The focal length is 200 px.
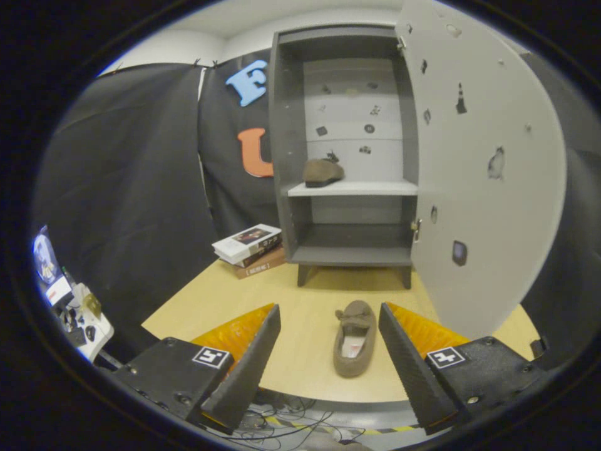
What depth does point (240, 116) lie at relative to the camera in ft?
2.870

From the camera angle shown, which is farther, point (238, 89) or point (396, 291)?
point (238, 89)

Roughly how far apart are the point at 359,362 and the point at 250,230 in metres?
0.648

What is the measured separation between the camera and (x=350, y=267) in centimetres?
67.2

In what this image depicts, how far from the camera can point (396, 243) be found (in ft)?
1.842

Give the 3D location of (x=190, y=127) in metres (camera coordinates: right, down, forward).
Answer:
(-0.640, -0.627, 0.901)

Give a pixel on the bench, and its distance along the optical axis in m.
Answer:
[309,300], 0.526 m

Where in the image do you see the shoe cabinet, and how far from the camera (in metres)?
[347,156], 0.637 metres

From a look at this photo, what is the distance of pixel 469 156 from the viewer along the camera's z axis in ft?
0.592

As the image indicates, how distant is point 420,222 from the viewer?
1.286ft

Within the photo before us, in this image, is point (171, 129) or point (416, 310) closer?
point (416, 310)

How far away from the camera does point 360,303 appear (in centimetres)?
41.8

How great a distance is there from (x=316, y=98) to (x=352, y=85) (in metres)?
0.139

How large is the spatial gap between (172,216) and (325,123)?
845mm

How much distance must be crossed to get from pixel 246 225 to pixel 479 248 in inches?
39.54

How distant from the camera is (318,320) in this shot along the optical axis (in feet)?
1.458

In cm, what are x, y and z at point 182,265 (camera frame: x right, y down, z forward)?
(-62.8, 22.7, 93.4)

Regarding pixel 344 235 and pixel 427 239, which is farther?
pixel 344 235

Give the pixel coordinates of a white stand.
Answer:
[77,313]

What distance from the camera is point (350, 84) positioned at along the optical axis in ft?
1.751
